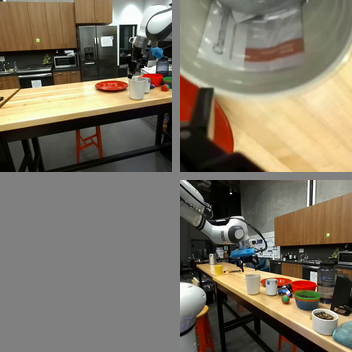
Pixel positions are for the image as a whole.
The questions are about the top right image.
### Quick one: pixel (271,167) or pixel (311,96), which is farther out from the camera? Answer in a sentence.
The farther one is pixel (271,167).

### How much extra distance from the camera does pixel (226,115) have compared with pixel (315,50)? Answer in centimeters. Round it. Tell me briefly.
By about 17 cm.

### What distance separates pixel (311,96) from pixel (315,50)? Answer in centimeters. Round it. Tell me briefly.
About 15 cm, straight-line.

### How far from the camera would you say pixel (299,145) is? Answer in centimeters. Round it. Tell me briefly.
Roughly 40 cm from the viewpoint.

